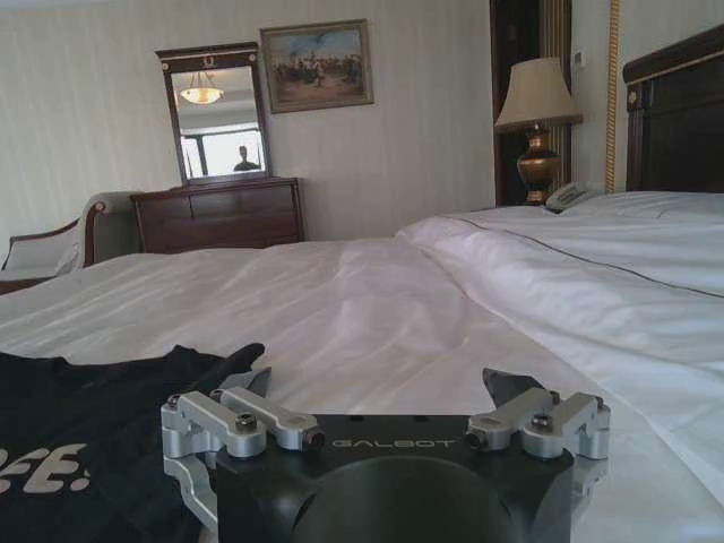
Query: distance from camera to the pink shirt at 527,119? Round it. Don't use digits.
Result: No pink shirt in this image.
Query: please estimate depth for the shirt at 91,430
Round it. Don't use digits.
Result: Forty-four centimetres.
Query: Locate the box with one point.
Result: Not found.
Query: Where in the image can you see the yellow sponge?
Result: Not in view.
